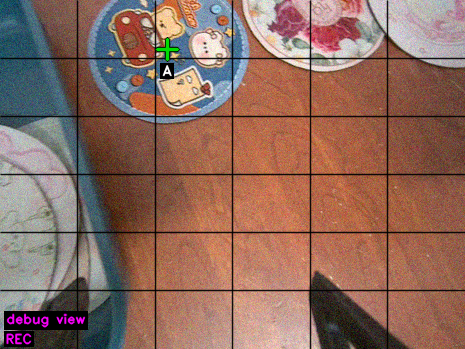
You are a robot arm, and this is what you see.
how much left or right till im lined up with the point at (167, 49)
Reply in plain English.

The horizontal offset in the image from the tool tip to the point at (167, 49) is 3.9 cm left.

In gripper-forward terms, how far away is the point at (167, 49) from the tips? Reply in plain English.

To be level with the point at (167, 49), the gripper must still advance 22.3 cm.

